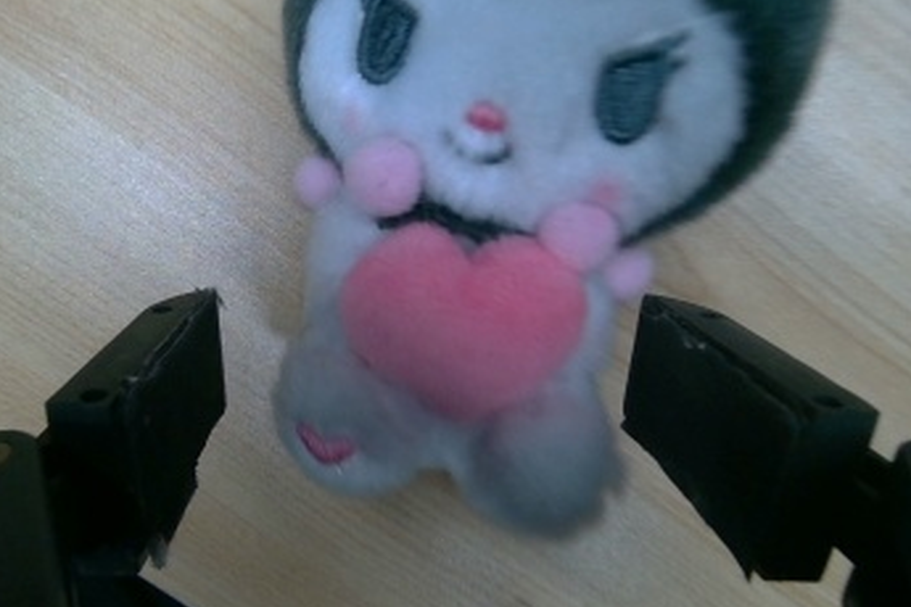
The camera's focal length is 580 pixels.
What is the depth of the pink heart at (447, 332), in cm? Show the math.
Actual span ≈ 3.0 cm
Endpoints: (412, 391), (505, 237)
Span in the image = √((505 - 412)² + (391 - 237)²) = 180 px
Depth = focal length × actual span / span in the image = 580 × 3.0 / 180 = 9.7 cm
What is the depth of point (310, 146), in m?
0.12
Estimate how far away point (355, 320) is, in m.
0.09
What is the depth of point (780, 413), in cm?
6.5
